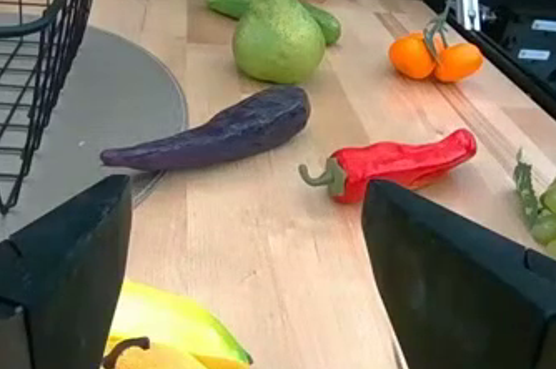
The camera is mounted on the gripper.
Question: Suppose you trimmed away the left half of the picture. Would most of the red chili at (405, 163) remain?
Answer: yes

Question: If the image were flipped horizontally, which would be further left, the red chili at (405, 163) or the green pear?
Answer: the red chili

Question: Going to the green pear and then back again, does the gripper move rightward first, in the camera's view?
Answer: yes

